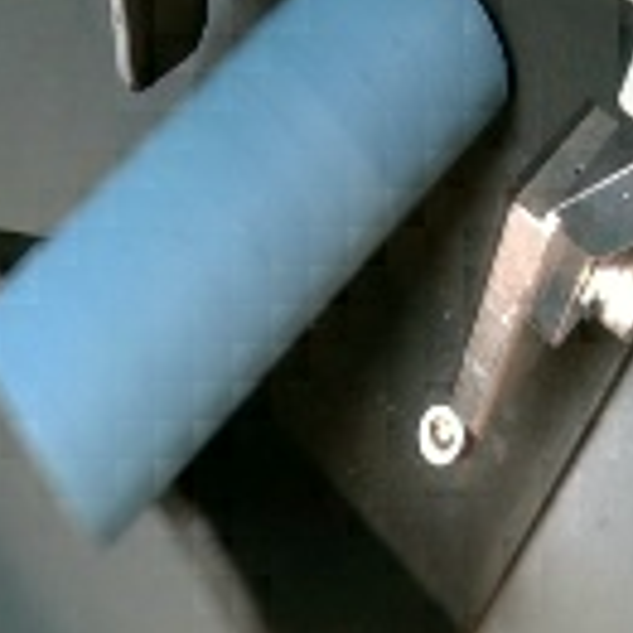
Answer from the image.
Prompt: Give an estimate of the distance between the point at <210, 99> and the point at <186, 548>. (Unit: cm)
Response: approximately 6.3 centimetres

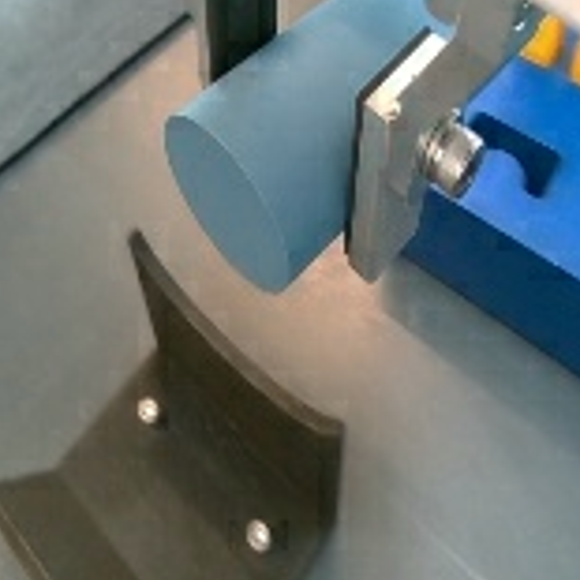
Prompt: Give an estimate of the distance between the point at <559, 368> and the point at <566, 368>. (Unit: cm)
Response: approximately 0.4 centimetres

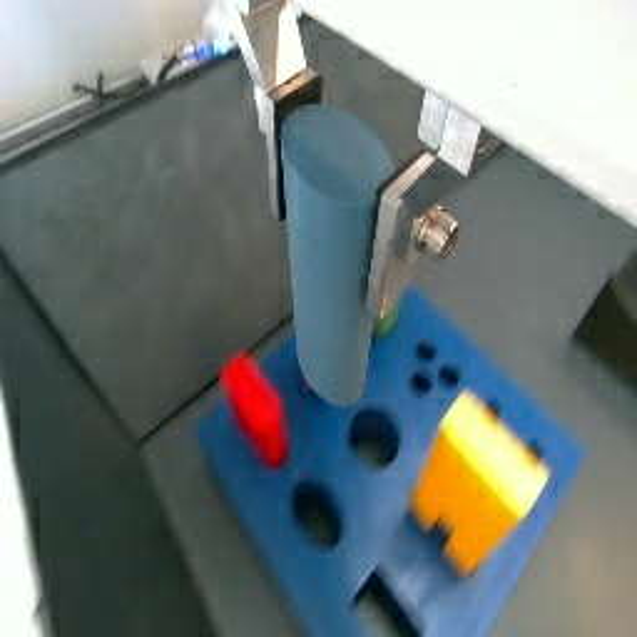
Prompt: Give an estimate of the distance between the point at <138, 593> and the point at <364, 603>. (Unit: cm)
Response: approximately 16.9 centimetres

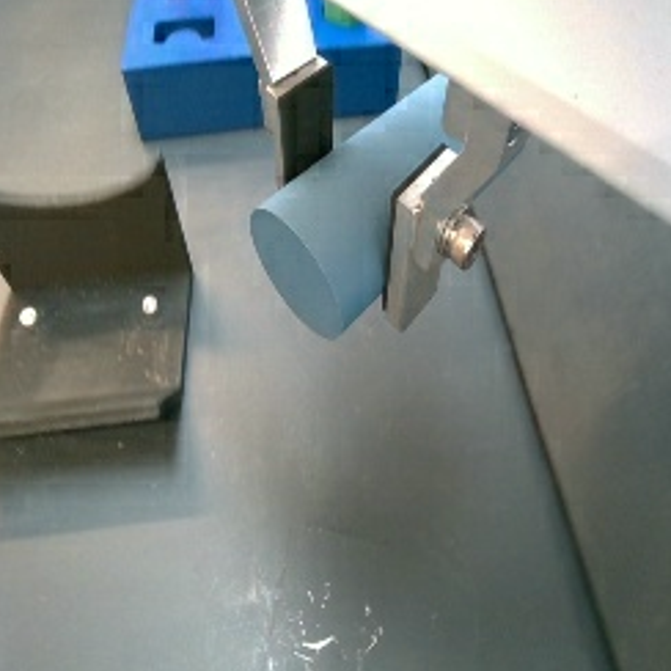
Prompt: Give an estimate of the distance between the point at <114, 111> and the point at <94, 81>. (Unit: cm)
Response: approximately 4.9 centimetres

